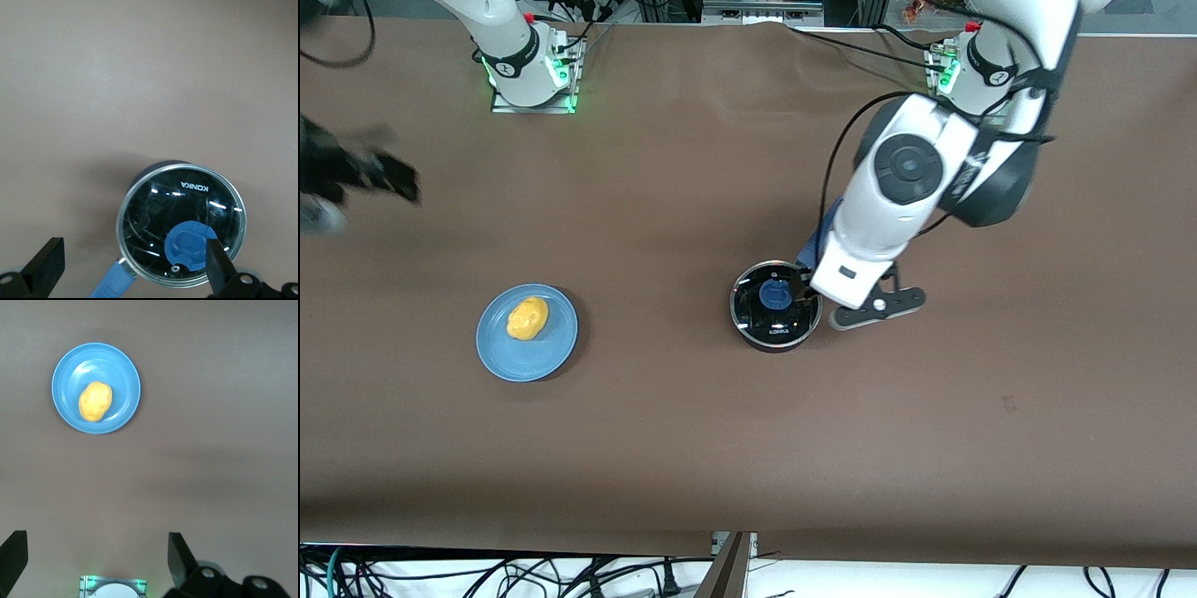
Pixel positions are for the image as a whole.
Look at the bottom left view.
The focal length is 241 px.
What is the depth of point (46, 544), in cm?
67.7
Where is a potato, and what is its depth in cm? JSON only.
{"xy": [96, 401], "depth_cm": 52.1}
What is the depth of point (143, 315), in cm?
52.2
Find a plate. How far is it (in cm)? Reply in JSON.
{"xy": [65, 374], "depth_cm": 54.5}
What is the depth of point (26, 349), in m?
0.542
